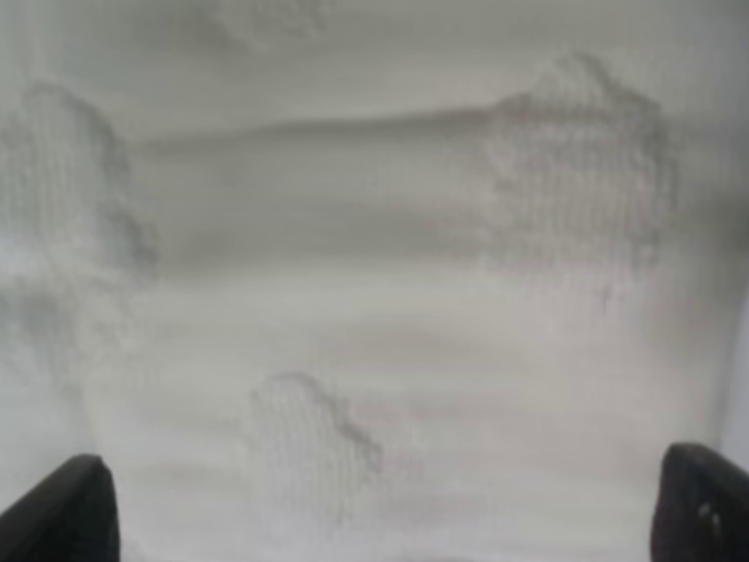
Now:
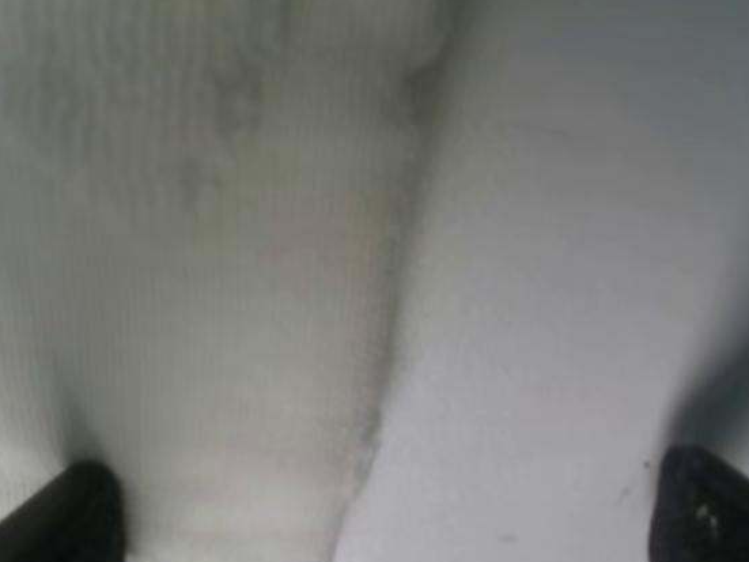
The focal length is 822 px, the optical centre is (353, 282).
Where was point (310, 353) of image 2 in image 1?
[668, 402]
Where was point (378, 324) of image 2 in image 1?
[716, 380]
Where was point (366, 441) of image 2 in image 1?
hidden
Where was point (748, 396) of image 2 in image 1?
out of view
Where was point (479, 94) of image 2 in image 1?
out of view
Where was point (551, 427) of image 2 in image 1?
out of view
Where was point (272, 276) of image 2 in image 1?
[644, 352]
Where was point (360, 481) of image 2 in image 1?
hidden
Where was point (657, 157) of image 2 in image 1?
out of view
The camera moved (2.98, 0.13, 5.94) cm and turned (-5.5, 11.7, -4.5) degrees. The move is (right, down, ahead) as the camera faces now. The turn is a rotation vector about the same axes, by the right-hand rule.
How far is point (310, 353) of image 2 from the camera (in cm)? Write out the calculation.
Match in image 1: (668, 402)
Lens distortion: small
Without the rotation = (668, 402) rotated by (5.5, -11.7, 4.5) degrees = (478, 334)
Disparity in x = 478 − 310 = 168 px
Pixels from centre = 478 − 353 = 125 px
Depth = (focal length × move right − pixels from centre × move ahead) / disparity = (822 × 2.98 − 125 × 5.94) / 168 = (2449.56 − 742.5) / 168 = 1707.06 / 168 = 10.2 cm
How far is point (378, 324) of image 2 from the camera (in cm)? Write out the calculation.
Match in image 1: (716, 380)
Lens distortion: small
Without the rotation = (716, 380) rotated by (5.5, -11.7, 4.5) degrees = (523, 317)
Disparity in x = 523 − 378 = 145 px
Pixels from centre = 523 − 353 = 170 px
Depth = (focal length × move right − pixels from centre × move ahead) / disparity = (822 × 2.98 − 170 × 5.94) / 145 = (2449.56 − 1009.8) / 145 = 1439.76 / 145 = 9.9 cm
